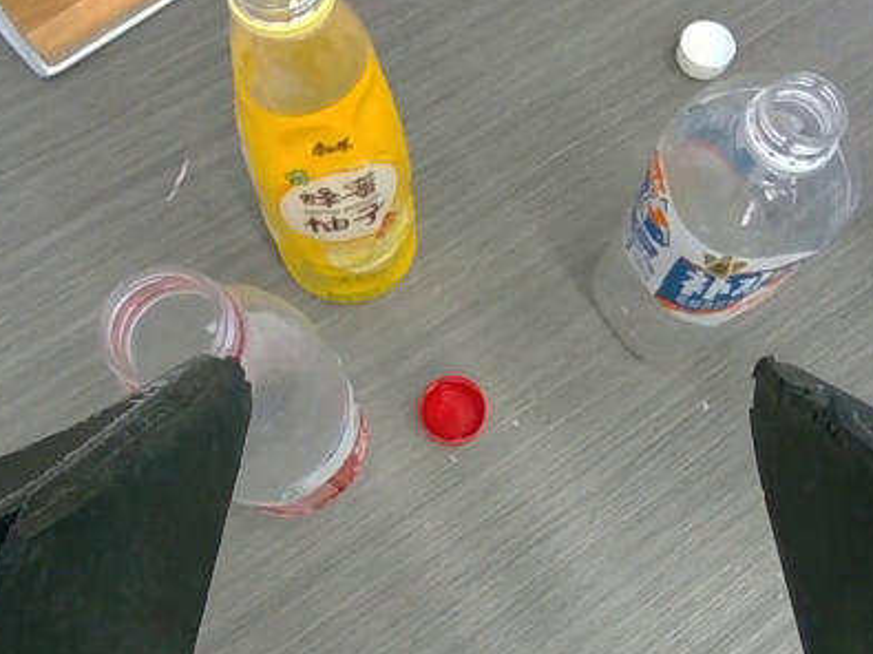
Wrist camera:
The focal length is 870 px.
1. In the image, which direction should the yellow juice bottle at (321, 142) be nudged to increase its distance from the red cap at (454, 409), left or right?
left
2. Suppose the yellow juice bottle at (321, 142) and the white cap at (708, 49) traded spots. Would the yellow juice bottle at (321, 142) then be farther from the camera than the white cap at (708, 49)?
yes
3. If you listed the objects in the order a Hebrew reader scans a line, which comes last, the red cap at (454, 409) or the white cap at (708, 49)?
the red cap
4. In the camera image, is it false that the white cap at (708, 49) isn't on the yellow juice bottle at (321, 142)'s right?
yes
